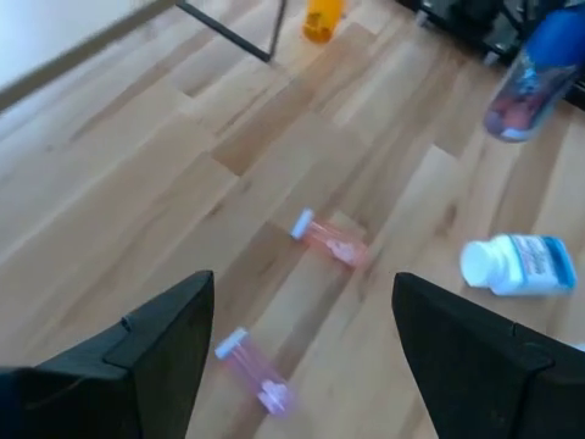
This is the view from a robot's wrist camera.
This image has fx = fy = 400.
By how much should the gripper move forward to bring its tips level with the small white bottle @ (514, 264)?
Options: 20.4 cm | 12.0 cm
20.4 cm
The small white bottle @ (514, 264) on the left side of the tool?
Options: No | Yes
No
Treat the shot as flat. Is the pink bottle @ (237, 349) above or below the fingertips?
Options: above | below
below
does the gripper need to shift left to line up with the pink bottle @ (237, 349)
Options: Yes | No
Yes
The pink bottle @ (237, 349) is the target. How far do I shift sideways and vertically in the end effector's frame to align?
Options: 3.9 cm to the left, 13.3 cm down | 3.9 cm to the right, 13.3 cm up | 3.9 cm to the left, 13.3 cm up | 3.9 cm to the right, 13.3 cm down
3.9 cm to the left, 13.3 cm down
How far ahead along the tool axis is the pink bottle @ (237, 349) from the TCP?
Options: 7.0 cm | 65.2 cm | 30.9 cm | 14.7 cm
14.7 cm
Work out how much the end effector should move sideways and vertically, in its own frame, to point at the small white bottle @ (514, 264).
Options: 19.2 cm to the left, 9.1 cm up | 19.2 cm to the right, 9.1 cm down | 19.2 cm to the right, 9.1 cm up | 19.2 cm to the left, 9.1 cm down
19.2 cm to the right, 9.1 cm down
